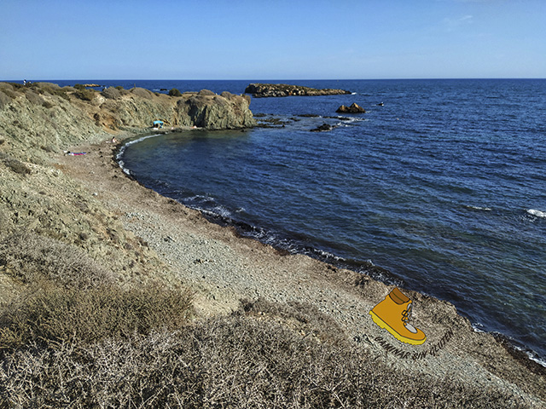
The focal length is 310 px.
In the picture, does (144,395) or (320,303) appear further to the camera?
(320,303)

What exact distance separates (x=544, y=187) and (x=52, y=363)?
129 ft

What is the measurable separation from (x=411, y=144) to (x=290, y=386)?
164 feet

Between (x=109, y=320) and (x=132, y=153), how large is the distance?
41.1m

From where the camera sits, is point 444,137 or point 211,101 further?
point 211,101

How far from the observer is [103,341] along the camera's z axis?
236 inches

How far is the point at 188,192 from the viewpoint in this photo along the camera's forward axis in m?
31.0

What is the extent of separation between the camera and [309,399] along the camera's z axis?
5.61 m

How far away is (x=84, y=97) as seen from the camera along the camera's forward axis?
54.8 m

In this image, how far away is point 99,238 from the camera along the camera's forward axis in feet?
46.0

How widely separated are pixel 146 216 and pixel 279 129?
149 ft

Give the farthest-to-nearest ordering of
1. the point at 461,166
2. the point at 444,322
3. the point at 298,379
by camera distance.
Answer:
the point at 461,166
the point at 444,322
the point at 298,379

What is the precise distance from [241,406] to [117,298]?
4.55 metres

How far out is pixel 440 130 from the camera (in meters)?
58.2

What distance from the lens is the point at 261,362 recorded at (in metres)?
5.77

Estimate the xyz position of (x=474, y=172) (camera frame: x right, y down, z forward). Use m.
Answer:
(22.82, -3.62, 34.75)

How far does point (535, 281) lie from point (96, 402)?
2163cm

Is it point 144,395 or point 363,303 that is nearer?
point 144,395

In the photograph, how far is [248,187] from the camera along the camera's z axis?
32.0 m

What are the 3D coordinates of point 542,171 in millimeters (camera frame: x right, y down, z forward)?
(30066, -3669, 34312)

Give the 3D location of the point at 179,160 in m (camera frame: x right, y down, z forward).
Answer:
(-12.60, -5.93, 41.44)

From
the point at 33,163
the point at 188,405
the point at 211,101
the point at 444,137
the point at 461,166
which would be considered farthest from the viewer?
the point at 211,101

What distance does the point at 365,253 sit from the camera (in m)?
20.4
